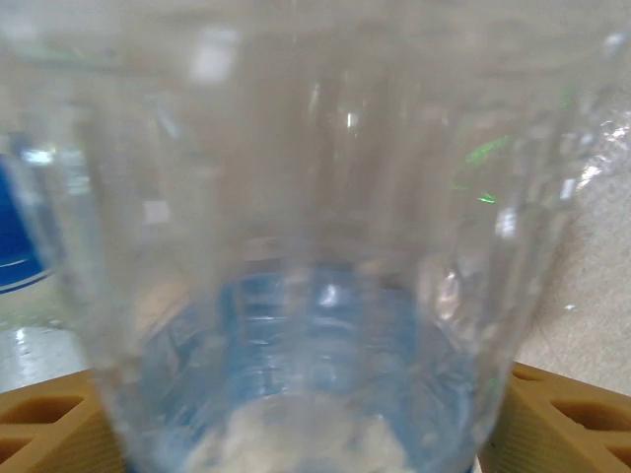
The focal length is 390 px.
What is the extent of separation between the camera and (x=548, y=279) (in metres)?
0.09

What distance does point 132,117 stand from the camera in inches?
3.68

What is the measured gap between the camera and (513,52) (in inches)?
2.70

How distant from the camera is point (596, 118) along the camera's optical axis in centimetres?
7.1

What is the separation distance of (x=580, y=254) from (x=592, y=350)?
2.9 cm

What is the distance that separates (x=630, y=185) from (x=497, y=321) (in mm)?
41

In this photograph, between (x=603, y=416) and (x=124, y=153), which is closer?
(x=603, y=416)

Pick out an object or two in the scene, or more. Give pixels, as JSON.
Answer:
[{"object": "clear bottle", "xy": [315, 197]}]

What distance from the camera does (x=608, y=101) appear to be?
69 millimetres

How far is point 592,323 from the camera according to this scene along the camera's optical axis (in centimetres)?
9.2

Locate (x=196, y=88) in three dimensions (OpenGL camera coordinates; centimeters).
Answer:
(-2.6, 3.3, -8.7)

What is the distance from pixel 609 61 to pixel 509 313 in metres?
0.06

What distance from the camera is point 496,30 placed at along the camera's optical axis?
0.07 metres

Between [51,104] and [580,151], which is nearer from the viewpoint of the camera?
[580,151]

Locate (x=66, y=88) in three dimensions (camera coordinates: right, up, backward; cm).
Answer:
(-6.1, 3.6, -9.4)

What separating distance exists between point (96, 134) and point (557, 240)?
112 mm

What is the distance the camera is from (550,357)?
0.324ft
